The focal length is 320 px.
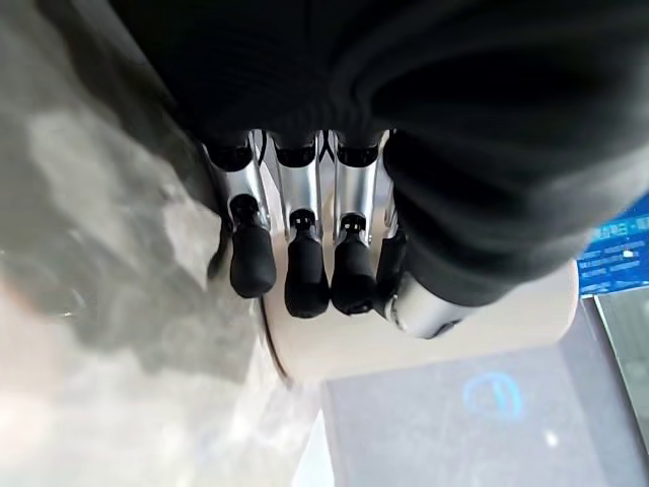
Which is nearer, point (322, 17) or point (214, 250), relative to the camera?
point (322, 17)

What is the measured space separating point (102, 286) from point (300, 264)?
85 millimetres

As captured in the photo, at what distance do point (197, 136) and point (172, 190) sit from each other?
2.3 cm

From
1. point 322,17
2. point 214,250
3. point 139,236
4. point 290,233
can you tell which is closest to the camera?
point 322,17

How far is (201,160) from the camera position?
0.105 meters

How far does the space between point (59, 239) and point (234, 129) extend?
0.048 m

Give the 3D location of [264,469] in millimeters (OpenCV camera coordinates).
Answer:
(-29, 92, 142)

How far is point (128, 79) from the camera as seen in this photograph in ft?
0.236

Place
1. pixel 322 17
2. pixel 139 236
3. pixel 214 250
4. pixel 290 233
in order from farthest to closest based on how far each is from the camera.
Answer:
pixel 290 233 → pixel 214 250 → pixel 139 236 → pixel 322 17

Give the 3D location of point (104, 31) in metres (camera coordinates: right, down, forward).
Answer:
(-0.047, -0.048, 0.065)

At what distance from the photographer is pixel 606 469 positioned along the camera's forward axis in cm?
34.5

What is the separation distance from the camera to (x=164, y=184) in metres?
0.083

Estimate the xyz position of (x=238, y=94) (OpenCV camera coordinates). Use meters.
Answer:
(-0.021, -0.038, 0.072)

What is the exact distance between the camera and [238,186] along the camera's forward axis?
0.115m

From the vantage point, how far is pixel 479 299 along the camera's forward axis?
84 mm

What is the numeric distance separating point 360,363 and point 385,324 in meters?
0.029

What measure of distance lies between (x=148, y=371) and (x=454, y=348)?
0.153 m

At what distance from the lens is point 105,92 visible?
0.065m

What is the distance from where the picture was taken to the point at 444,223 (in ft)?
0.224

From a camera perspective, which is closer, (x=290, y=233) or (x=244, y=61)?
(x=244, y=61)

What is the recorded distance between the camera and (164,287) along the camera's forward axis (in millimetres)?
80

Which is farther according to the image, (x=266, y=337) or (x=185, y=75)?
(x=266, y=337)

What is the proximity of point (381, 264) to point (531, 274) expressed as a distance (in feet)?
0.245
